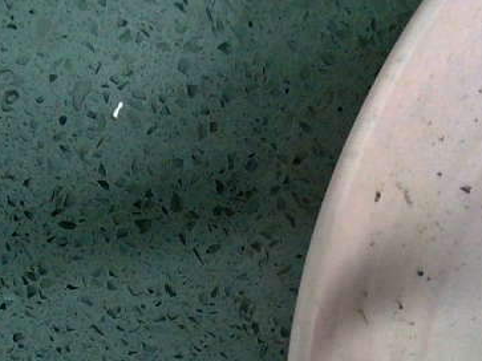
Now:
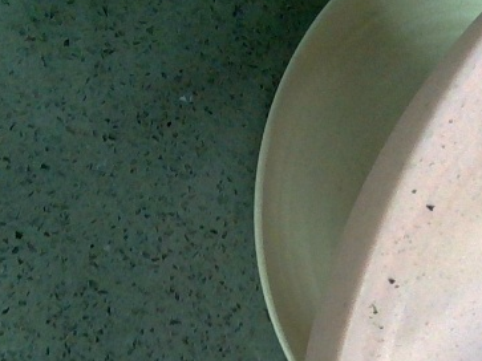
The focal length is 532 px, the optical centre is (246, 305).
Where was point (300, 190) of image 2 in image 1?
out of view
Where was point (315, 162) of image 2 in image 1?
out of view
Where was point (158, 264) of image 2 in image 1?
out of view
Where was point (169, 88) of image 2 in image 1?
out of view
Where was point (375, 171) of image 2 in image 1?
moved
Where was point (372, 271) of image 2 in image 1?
moved
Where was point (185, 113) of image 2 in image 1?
out of view
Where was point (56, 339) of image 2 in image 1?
out of view
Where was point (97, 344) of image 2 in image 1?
out of view
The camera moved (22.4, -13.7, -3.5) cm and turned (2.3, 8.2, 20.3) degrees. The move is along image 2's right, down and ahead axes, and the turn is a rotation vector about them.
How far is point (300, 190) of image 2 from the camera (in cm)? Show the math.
Match in image 1: out of view, so can't triangulate
Depth ≈ 19.4 cm
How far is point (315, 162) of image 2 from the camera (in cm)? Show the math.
Match in image 1: out of view, so can't triangulate
Depth ≈ 19.5 cm
